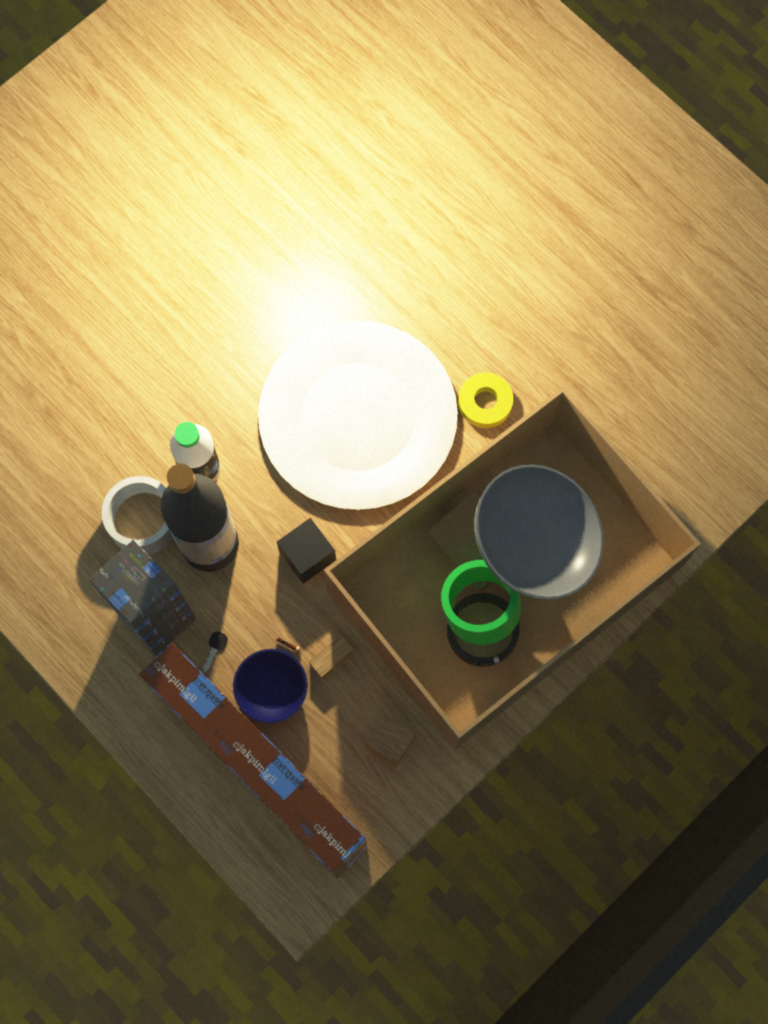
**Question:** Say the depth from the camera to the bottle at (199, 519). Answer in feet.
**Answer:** 6.0 feet.

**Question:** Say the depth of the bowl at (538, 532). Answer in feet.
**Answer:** 6.3 feet.

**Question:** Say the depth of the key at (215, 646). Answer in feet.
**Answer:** 6.5 feet.

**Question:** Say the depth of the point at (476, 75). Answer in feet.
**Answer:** 7.2 feet.

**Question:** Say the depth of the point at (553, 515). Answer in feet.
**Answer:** 6.4 feet.

